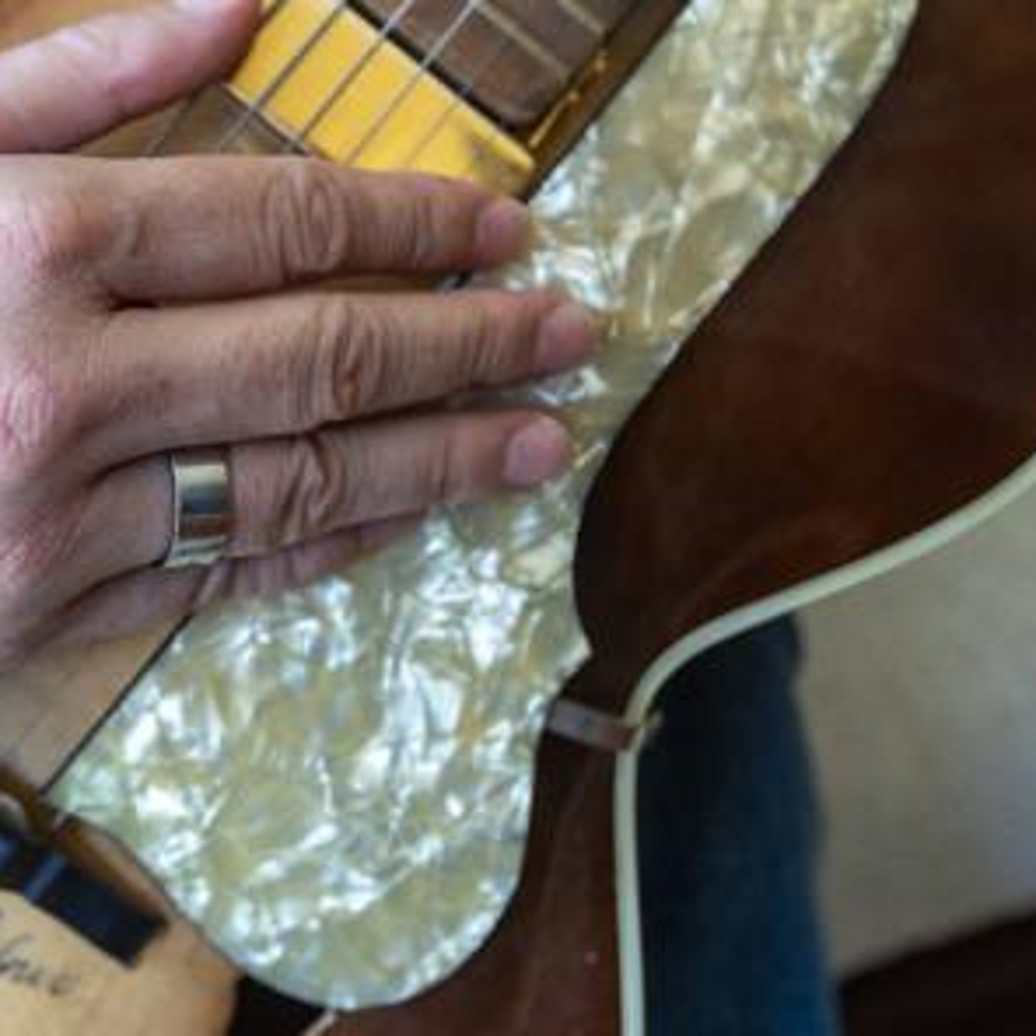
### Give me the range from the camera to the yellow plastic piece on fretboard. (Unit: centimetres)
about 47 cm

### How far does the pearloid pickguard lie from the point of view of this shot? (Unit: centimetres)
about 47 cm

